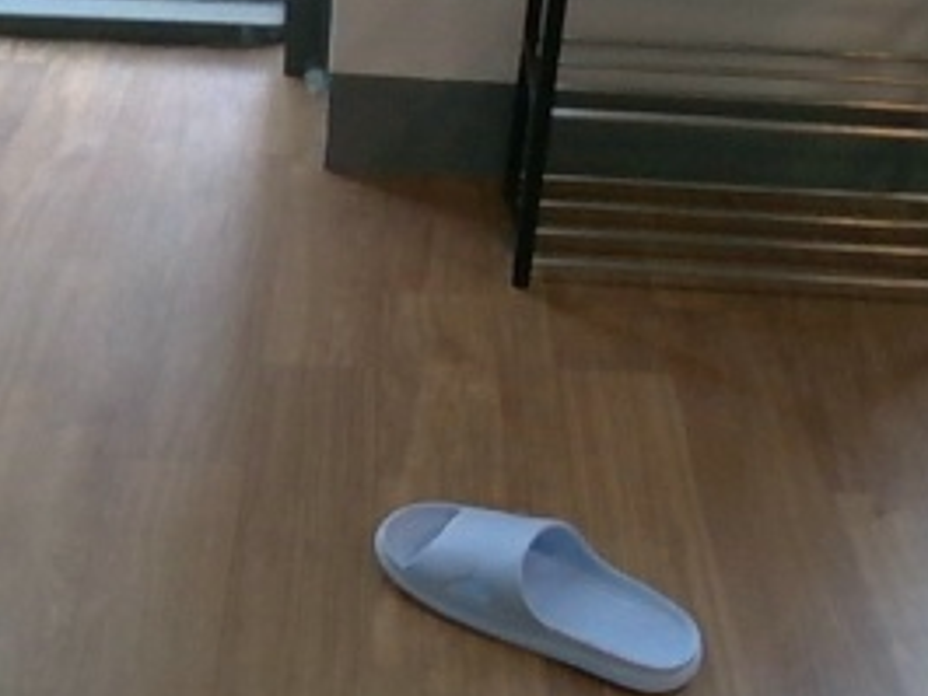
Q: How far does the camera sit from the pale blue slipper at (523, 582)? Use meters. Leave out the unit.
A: 0.82
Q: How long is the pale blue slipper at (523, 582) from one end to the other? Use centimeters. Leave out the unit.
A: 20
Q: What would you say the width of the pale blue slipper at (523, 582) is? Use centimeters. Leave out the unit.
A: 8
